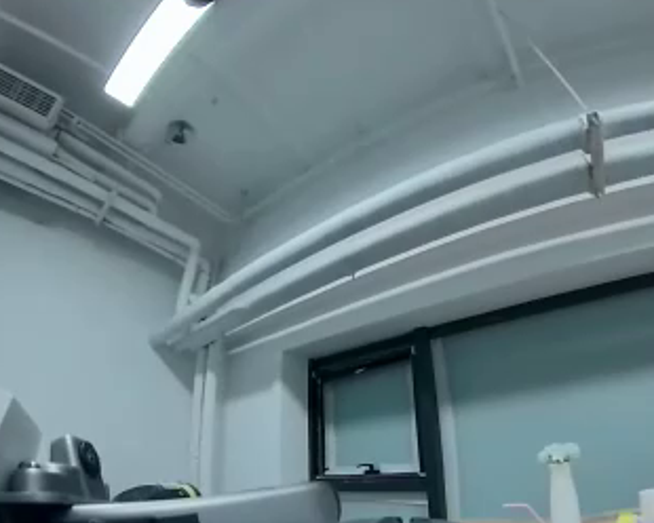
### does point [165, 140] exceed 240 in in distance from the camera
No

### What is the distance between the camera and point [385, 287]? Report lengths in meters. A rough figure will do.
Maybe 1.79 m.

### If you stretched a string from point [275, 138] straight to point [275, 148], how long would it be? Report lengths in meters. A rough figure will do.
That's roughly 0.10 m.

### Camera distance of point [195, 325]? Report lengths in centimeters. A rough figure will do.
The depth is 237 cm.

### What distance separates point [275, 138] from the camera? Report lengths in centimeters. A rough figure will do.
The depth is 259 cm.

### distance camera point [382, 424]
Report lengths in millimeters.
It's roughly 1711 mm from the lens.

